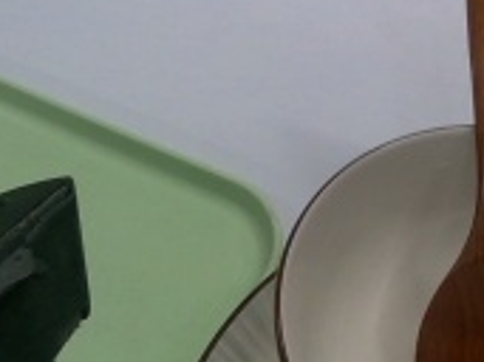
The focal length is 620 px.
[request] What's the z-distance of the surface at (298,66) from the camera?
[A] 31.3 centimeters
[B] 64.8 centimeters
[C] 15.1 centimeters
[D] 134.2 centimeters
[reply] [A] 31.3 centimeters
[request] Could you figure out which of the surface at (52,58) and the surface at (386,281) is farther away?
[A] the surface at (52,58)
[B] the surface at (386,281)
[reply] [A] the surface at (52,58)
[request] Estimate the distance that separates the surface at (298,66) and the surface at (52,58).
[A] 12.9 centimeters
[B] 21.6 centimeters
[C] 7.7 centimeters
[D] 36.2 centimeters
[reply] [A] 12.9 centimeters
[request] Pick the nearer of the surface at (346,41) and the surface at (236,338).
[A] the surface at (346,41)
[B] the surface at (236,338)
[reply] [B] the surface at (236,338)
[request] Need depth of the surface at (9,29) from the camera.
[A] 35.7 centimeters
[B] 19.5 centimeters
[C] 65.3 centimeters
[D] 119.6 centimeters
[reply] [A] 35.7 centimeters
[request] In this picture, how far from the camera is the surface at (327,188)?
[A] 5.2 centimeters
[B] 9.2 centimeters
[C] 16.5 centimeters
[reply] [C] 16.5 centimeters
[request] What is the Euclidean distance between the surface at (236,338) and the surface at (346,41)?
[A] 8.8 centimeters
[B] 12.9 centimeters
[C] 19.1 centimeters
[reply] [C] 19.1 centimeters
